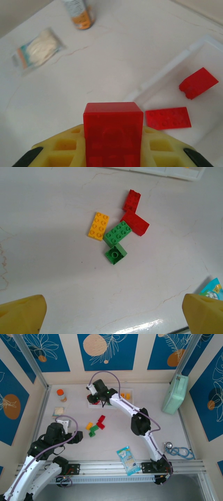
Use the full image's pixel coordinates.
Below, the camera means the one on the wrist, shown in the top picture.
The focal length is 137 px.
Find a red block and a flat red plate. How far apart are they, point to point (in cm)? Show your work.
Red block: pixel (113, 133), depth ≈ 6.8 cm
Flat red plate: pixel (168, 118), depth ≈ 21.2 cm
Offset in the image plane ≈ 9.3 cm
Depth offset = 21.2 - 6.8 = 14.4 cm
Straight-line distance = √(offset in the image plane² + depth offset²) = √(9.3² + 14.4²) = 17.1 cm
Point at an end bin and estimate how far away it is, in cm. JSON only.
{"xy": [163, 74], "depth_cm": 18.4}
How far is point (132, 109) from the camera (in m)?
0.071
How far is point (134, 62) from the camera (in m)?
0.281
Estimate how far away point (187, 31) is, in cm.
28.9
